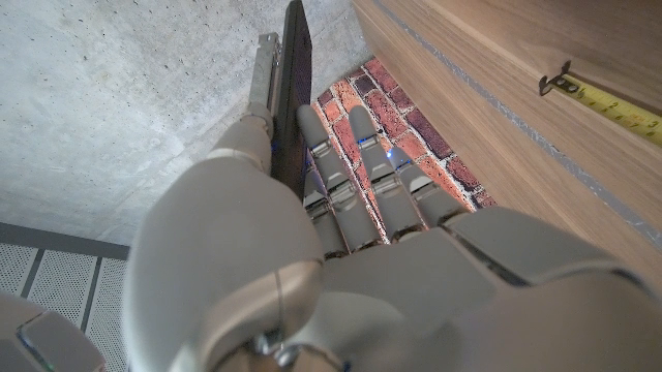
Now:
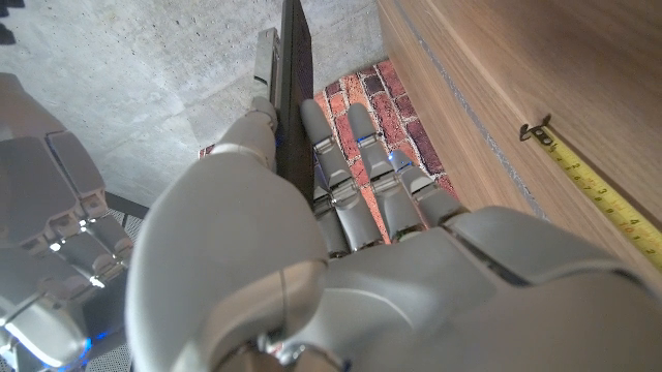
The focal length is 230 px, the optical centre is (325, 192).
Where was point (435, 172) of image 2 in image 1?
[445, 155]
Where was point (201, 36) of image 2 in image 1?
[190, 75]
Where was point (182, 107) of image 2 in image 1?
[182, 147]
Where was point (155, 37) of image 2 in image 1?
[147, 85]
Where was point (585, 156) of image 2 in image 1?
[623, 93]
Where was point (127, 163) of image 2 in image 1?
[137, 213]
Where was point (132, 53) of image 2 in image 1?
[128, 105]
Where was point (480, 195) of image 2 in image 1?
[498, 166]
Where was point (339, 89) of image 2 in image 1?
[332, 96]
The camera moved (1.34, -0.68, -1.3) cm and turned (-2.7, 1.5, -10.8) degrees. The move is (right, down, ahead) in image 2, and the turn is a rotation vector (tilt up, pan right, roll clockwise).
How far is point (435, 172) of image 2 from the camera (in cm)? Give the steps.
Match in image 1: (445, 155)
Lens distortion: small
Without the rotation = (445, 155) rotated by (2.7, -1.5, 10.8) degrees = (444, 167)
Shift in x = 444 - 435 = 9 px, too small to triangulate
Depth by eye ~ 60.8 cm
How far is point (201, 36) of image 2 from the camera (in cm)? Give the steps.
Match in image 1: (190, 75)
Lens distortion: small, but non-square pixels can throw off triangulation
Depth by eye ~ 73.4 cm
